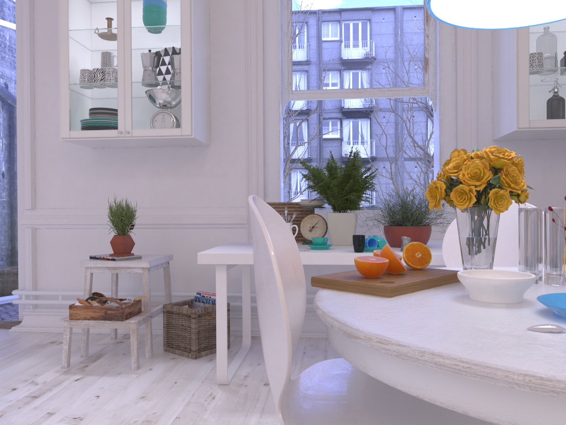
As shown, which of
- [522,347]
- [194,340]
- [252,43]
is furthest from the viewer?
[252,43]

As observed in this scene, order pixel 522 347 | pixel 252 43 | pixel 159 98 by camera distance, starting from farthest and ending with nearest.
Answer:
pixel 252 43 → pixel 159 98 → pixel 522 347

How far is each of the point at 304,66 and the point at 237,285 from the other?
1.53 metres

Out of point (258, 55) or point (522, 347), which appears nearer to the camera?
point (522, 347)

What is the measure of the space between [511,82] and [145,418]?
2507 millimetres

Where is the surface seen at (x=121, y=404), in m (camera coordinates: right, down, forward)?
(-0.68, 0.81, 2.06)

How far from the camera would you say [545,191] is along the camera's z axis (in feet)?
9.93

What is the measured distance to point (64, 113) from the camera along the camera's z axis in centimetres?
292

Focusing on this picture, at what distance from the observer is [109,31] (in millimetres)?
2891

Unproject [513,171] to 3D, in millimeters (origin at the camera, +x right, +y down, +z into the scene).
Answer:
(548, -98, 1165)

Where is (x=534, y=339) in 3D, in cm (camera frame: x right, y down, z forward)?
(35, 18, 69)

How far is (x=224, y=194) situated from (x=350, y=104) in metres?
3.70

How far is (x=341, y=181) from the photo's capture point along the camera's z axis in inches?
101

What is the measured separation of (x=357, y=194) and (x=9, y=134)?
3.31m

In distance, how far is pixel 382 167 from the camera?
253 inches

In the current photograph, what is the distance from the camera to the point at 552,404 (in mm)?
557

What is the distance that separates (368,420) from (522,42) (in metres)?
2.46

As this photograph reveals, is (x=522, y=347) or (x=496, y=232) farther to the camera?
(x=496, y=232)

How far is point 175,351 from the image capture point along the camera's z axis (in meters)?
2.77

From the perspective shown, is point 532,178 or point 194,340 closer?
point 194,340

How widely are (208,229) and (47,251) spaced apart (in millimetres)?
1136

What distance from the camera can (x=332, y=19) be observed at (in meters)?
3.30

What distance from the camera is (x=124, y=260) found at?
8.98ft
